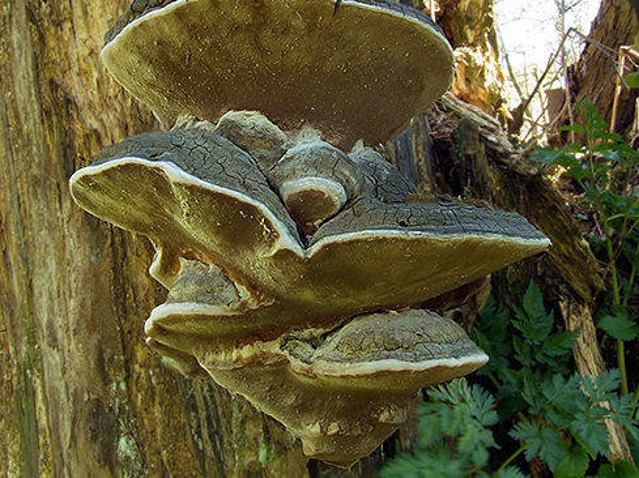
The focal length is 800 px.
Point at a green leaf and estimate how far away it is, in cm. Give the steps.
Location: (541, 442)
Edges: (515, 425), (565, 457)
Size in the image = √((565 − 515)² + (457 − 425)²) = 59 px
Actual size ≈ 4.5 cm
Distance from the camera = focal length × actual size ÷ size in the image = 800 × 4.5 ÷ 59 = 61.0 cm
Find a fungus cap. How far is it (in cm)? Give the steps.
Location: (280, 52)
Edges: (110, 34), (452, 73)
Size in the image = √((452 − 110)² + (73 − 34)²) = 344 px
Actual size ≈ 21.5 cm
Distance from the camera = focal length × actual size ÷ size in the image = 800 × 21.5 ÷ 344 = 50.0 cm
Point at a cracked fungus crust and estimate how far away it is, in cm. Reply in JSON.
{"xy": [294, 200], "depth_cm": 46.7}
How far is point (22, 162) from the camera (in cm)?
66.8
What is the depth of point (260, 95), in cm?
51.7
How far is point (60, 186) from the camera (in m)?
0.649
